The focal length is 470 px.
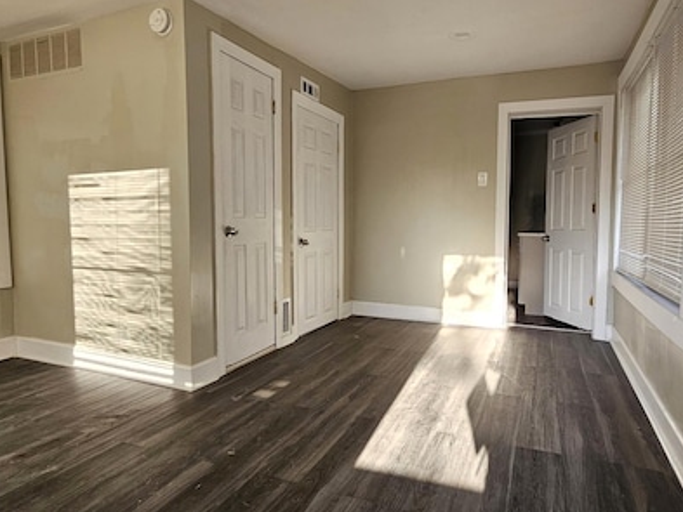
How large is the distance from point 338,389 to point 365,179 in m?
2.62

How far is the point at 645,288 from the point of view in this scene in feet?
8.97

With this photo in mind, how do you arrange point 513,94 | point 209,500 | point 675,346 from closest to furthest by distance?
1. point 209,500
2. point 675,346
3. point 513,94

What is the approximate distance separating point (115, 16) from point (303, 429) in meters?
2.76

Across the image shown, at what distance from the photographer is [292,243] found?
13.0 ft

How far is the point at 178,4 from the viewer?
2.76 metres

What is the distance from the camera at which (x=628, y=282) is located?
10.3 ft

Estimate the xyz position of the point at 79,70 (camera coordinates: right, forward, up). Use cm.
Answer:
(-174, 316, 124)

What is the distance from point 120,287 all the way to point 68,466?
134 cm

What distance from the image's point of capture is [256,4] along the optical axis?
113 inches

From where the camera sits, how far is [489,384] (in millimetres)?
2954

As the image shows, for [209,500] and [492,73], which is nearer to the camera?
[209,500]

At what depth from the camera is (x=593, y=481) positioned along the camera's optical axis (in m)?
1.85

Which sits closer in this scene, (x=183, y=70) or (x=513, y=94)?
(x=183, y=70)

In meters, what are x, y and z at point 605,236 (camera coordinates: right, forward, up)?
(2.21, 3.86, 0.16)

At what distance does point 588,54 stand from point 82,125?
381 cm

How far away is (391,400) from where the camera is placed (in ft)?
8.92

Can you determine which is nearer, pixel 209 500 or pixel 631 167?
pixel 209 500

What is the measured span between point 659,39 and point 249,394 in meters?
3.12

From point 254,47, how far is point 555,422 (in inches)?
121

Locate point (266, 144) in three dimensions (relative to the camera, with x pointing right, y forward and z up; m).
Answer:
(-0.55, 3.52, 0.83)

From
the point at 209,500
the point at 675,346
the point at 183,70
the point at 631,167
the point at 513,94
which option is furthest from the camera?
the point at 513,94

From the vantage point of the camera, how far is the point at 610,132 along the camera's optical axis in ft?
12.6
